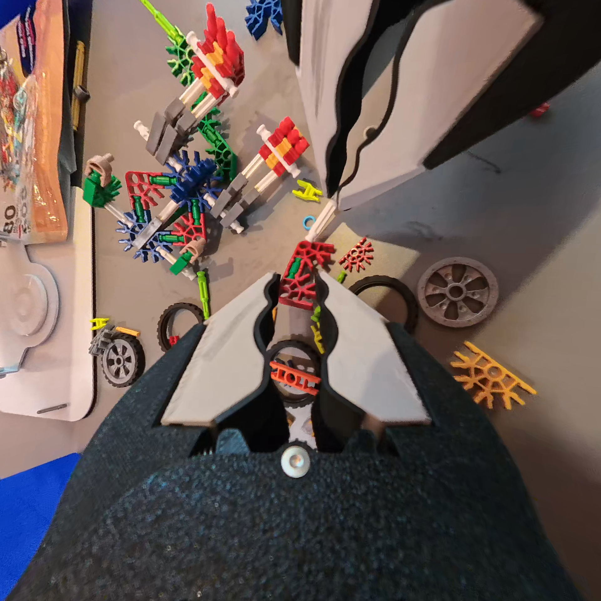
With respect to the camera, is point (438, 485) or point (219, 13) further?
point (219, 13)

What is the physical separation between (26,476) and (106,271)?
17.4cm

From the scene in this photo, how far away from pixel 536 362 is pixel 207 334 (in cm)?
16.2

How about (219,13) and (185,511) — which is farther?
(219,13)

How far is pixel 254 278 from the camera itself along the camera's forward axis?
0.185 metres

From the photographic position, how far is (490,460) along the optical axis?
55 millimetres

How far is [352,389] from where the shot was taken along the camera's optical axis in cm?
7.0

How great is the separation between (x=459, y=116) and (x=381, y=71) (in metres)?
0.067

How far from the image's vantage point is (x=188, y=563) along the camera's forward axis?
0.128ft

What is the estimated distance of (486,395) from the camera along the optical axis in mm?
132

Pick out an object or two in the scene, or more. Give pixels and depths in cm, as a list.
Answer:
- yellow connector (491,374): 13.6 cm
- grey table (455,211): 14.5 cm
- red fan-shaped connector (304,273): 16.1 cm
- grey wheel hub (457,292): 14.1 cm
- white rod (323,218): 15.5 cm

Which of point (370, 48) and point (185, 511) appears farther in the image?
point (370, 48)

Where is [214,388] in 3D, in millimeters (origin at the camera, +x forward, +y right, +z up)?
(70, -24, -25)

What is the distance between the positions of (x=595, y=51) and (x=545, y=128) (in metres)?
0.114

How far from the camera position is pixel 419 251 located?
0.150 meters

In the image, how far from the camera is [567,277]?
0.127 m

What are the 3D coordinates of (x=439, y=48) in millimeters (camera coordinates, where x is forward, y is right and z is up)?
(65, 36, 65)

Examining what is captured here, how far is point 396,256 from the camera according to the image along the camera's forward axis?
154 mm
